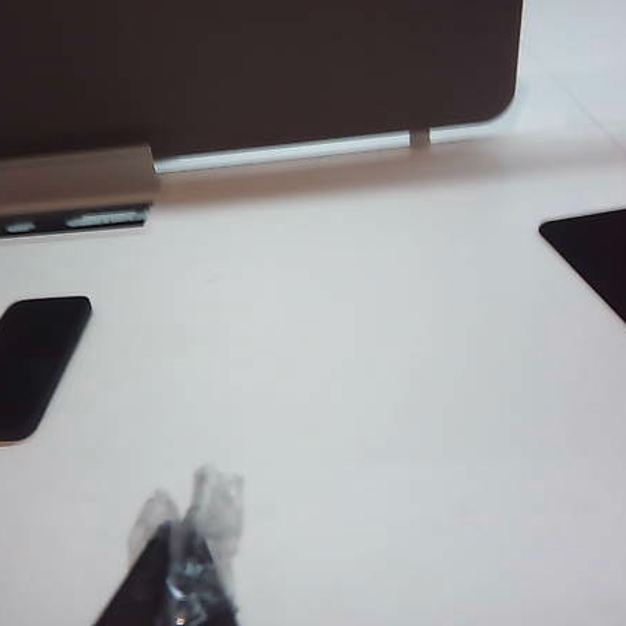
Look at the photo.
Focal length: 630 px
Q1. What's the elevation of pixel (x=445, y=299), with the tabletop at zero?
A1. 0.0 cm

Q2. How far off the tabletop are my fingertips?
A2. 24.0 cm

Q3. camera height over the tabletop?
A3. 32.3 cm

